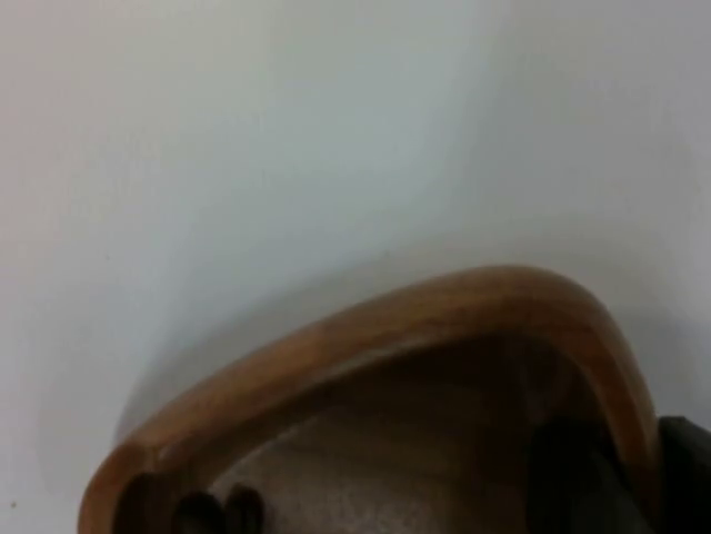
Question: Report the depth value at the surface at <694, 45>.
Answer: 4.8 in

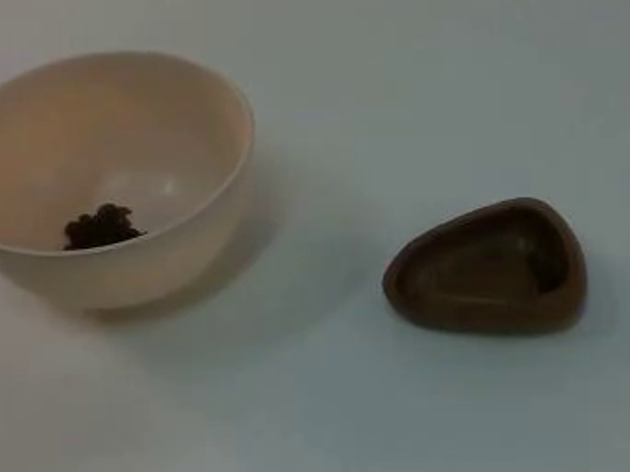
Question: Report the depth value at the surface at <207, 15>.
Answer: 28.9 in

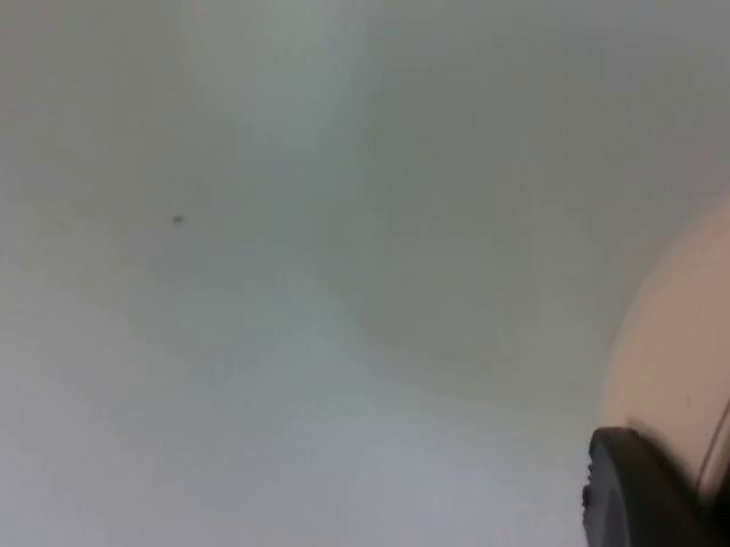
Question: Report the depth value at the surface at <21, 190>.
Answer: 7.5 in

